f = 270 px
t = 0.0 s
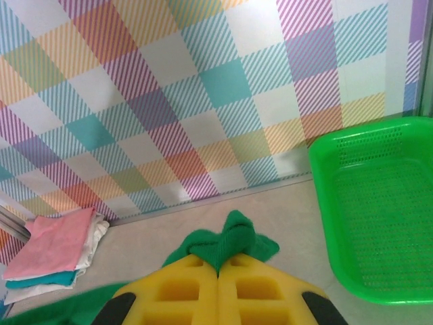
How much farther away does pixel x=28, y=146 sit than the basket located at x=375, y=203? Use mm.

119

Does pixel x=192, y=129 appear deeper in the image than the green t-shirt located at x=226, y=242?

Yes.

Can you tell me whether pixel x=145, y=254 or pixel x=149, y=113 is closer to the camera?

pixel x=149, y=113

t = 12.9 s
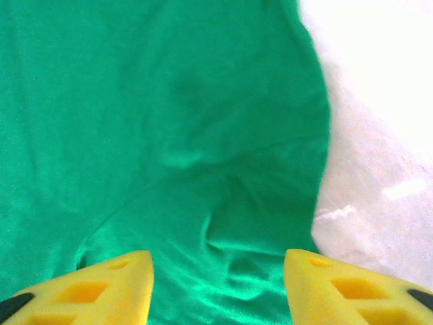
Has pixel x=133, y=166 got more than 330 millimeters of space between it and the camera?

No.

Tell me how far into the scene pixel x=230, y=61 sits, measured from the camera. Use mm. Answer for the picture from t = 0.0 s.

519

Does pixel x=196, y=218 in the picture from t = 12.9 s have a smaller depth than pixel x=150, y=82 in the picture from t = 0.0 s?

Yes.

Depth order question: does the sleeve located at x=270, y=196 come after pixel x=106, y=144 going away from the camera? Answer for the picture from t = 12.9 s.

No.

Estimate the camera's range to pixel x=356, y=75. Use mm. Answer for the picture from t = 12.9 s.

116

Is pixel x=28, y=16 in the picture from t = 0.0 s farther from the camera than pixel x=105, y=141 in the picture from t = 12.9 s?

Yes.

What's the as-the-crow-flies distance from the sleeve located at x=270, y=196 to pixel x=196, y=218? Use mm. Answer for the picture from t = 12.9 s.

44

